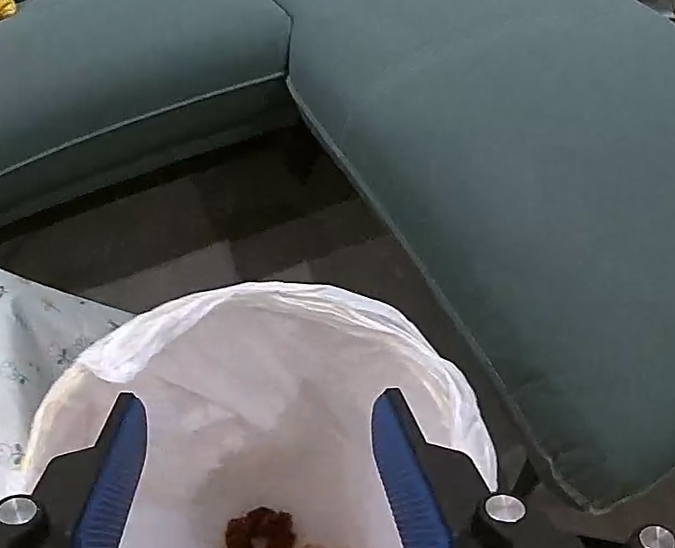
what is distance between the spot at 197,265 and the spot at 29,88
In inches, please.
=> about 17.2 in
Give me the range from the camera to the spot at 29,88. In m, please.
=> about 0.675 m
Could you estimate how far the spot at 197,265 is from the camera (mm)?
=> about 963 mm
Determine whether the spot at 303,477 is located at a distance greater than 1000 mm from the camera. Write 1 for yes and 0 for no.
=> 0
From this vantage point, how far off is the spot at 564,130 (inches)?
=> about 21.9 in
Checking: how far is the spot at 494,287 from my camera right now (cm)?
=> about 48.4 cm
